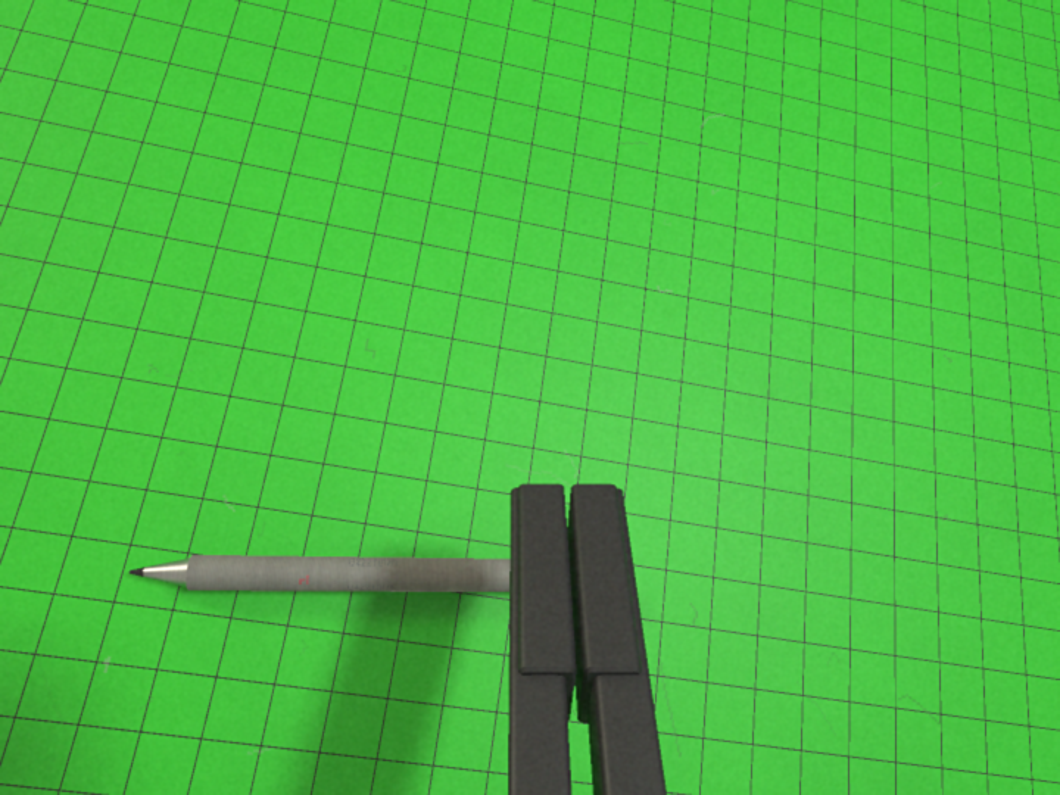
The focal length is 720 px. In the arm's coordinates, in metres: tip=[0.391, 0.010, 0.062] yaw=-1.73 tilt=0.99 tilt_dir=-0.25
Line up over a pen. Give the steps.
Pen: pixel (333, 573)
Going straight down, the gripper lands at: (517, 537)
Gap right in the image ≈ -0.045 m
Gap up in the image ≈ -0.009 m
Image right, in the arm's axes = (cos(yaw), sin(yaw)) = (cos(-1.73), sin(-1.73)) = (-0.159, -0.987)
Image up, in the arm's axes = (-sin(yaw), cos(yaw)) = (0.987, -0.159)
Move = gap right × image right + gap up × image up = -0.045 × (-0.159, -0.987) + (-0.009) × (0.987, -0.159) = (-0.002, 0.046) m
Target = tip + move = (0.391, 0.010) + (-0.002, 0.046) = (0.389, 0.056) m
Length of the move = √((-0.002)² + 0.046²) = 0.046 m
Already lined up (within 0.02 m)? 0.046 ≥ 0.02, so no
